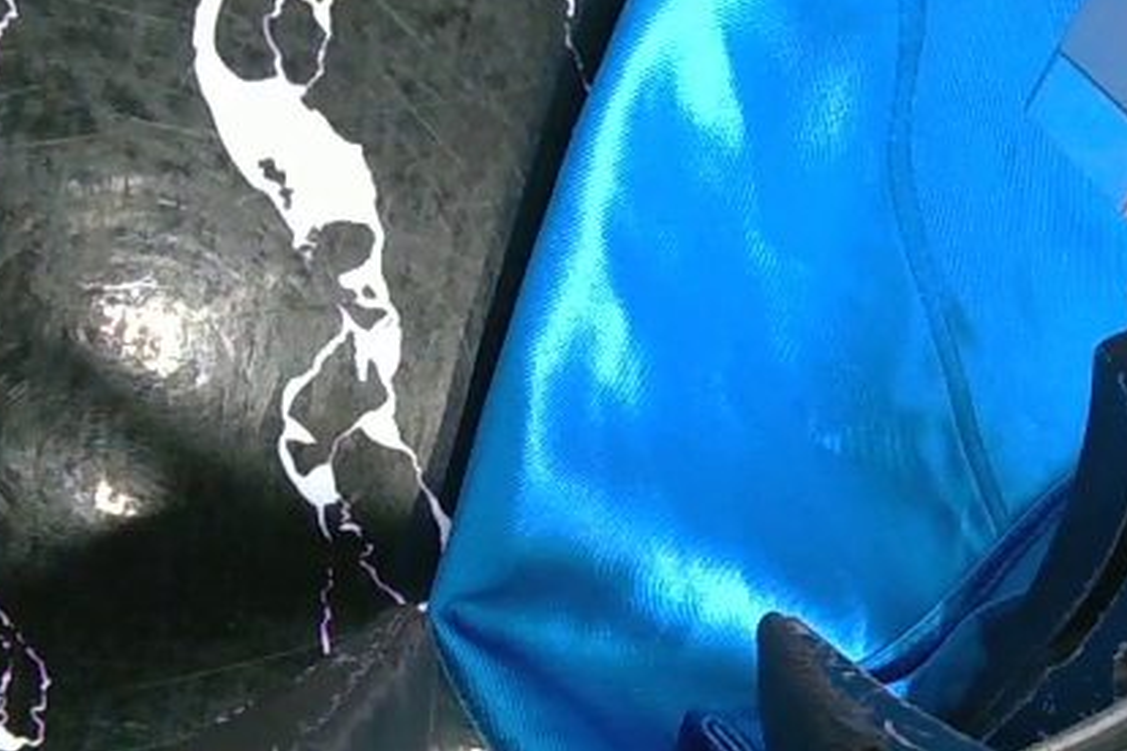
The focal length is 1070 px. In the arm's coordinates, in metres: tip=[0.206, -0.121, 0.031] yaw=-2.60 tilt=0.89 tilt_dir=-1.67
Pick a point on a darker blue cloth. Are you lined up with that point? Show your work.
Darker blue cloth: pixel (820, 295)
Spot straight below the gripper: (530, 607)
Error right in the image: about 0.062 m
Error up in the image: about 0.048 m
Image right, in the arm's axes = (cos(yaw), sin(yaw)) = (cos(-2.60), sin(-2.60)) = (-0.857, -0.516)
Image up, in the arm's axes = (-sin(yaw), cos(yaw)) = (0.516, -0.857)
Move = error right * image right + error up * image up = 0.062 * (-0.857, -0.516) + 0.048 * (0.516, -0.857) = (-0.028, -0.073) m
Target = tip + move = (0.206, -0.121) + (-0.028, -0.073) = (0.178, -0.194) m
Length of the move = sqrt((-0.028)^2 + (-0.073)^2) = 0.078 m
Lined up (within 0.02 m)? 0.078 >= 0.02, so no
